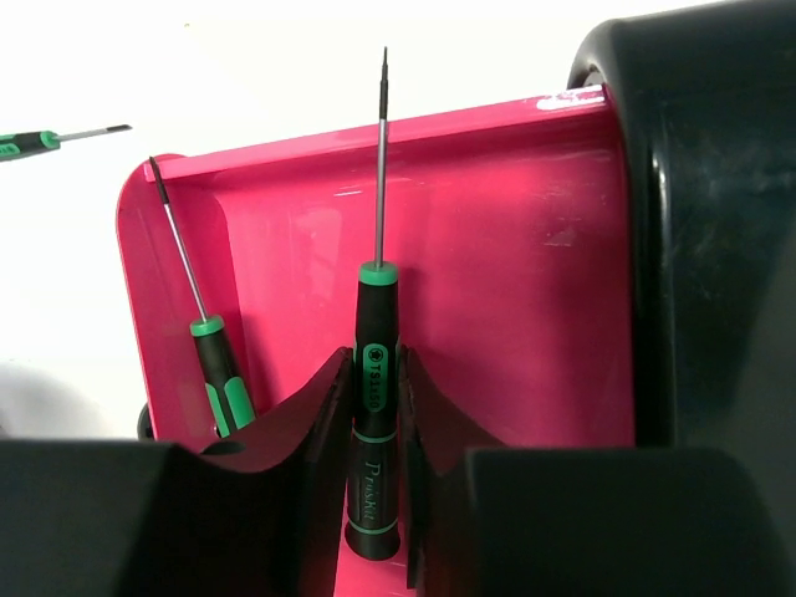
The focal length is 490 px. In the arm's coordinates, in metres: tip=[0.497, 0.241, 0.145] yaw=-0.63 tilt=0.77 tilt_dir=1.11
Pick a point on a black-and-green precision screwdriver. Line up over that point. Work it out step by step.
Black-and-green precision screwdriver: at (371, 529)
Spot straight below the gripper: (377, 360)
Gap right in the picture ≈ 0.002 m
Gap up in the picture ≈ -0.045 m
Picture right, in the arm's axes = (cos(yaw), sin(yaw)) = (cos(-0.63), sin(-0.63)) = (0.808, -0.589)
Picture up, in the arm's axes = (-sin(yaw), cos(yaw)) = (0.589, 0.808)
Move = gap right * picture right + gap up * picture up = 0.002 * (0.808, -0.589) + (-0.045) * (0.589, 0.808) = (-0.025, -0.038) m
Target = tip + move = (0.497, 0.241) + (-0.025, -0.038) = (0.472, 0.203) m
Length of the move = sqrt((-0.025)^2 + (-0.038)^2) = 0.045 m
Lined up to begin with (within 0.02 m)? 0.045 >= 0.02, so no
